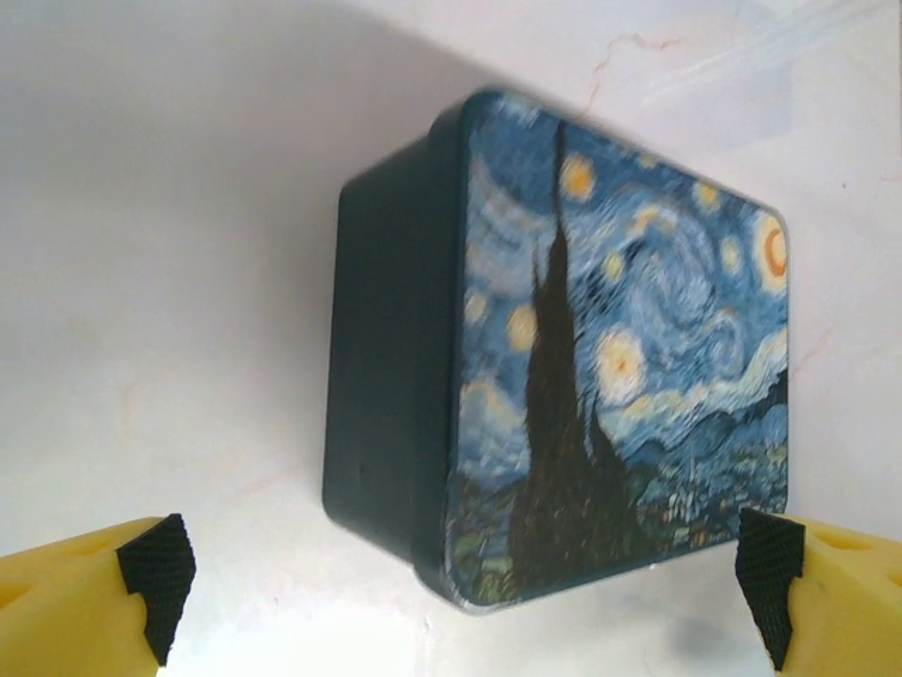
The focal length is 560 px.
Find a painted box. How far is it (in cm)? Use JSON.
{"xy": [558, 394], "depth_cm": 14.7}
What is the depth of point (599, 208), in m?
0.158
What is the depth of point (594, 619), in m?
0.262
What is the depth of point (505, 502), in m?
0.135
